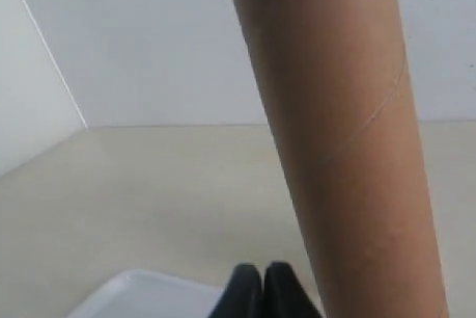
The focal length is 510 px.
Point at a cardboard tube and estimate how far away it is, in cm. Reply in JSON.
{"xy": [319, 10], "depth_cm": 14.1}
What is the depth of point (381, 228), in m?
0.171
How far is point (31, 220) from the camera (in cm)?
75.1
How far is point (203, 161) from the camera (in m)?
0.748
